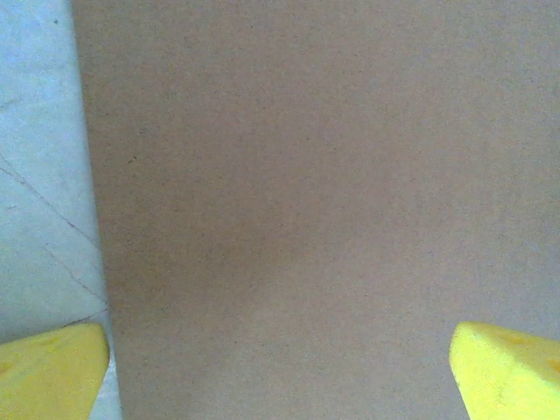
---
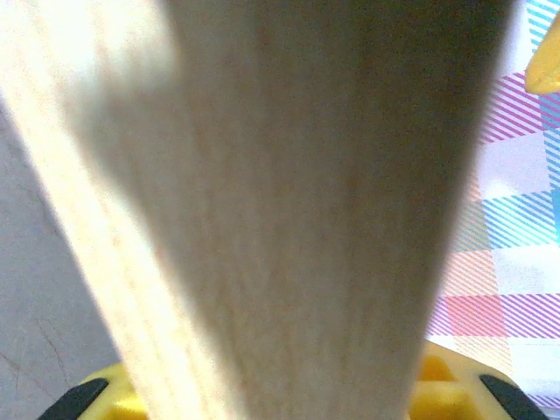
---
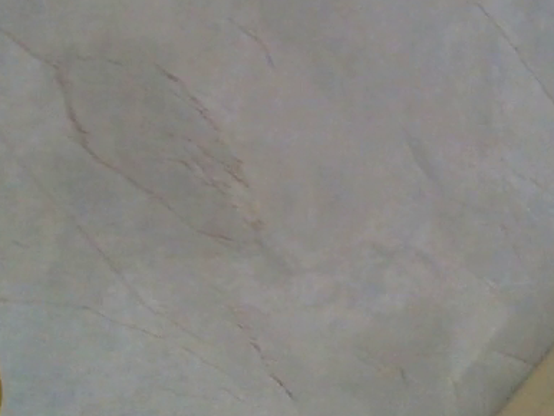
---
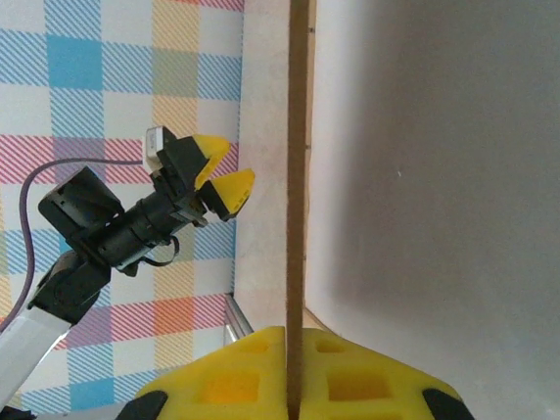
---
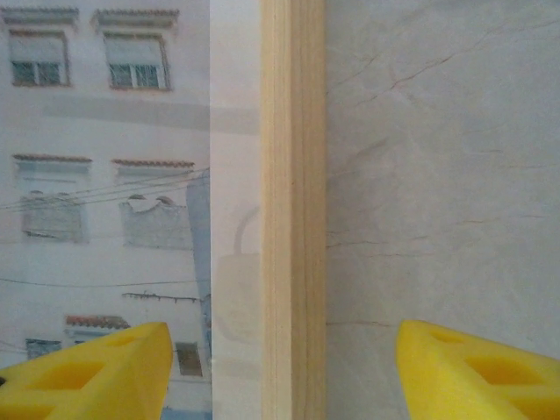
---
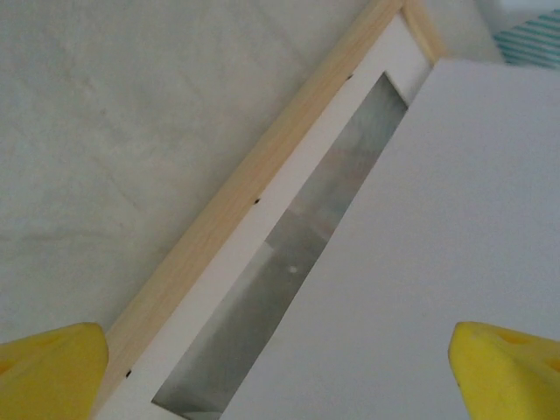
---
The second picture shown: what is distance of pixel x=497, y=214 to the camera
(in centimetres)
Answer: 53.9 centimeters.
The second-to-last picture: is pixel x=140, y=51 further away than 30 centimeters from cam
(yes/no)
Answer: No.
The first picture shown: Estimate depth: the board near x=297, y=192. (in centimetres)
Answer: Roughly 10.8 centimeters from the viewpoint.
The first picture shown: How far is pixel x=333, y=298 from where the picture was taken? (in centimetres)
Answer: It's roughly 12.0 centimeters from the lens.
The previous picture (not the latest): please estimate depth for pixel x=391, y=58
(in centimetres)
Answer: Its depth is about 13.1 centimeters.
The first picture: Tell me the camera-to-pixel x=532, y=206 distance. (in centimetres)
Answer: Somewhere near 16.1 centimeters.
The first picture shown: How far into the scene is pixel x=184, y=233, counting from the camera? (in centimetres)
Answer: Maybe 9.5 centimeters.
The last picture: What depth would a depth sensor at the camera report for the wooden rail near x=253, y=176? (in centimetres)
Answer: I'd say 22.8 centimeters.
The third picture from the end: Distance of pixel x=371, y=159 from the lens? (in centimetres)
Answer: 35.9 centimeters from the camera.
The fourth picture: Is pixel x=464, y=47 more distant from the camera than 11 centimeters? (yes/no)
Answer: Yes.
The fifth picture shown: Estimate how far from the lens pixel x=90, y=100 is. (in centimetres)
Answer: That's 14.9 centimeters.
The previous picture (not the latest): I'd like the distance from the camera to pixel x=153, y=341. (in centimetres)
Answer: Pixel x=153, y=341 sits about 8.2 centimeters away.
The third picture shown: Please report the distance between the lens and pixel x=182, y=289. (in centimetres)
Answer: Pixel x=182, y=289 sits about 17.3 centimeters away.
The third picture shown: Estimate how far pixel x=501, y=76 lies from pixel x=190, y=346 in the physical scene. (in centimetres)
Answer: Best guess: 13.5 centimeters.
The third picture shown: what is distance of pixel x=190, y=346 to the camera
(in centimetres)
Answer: Depth: 17.7 centimeters.
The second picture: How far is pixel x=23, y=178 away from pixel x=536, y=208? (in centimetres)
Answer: My estimate is 62.0 centimeters.
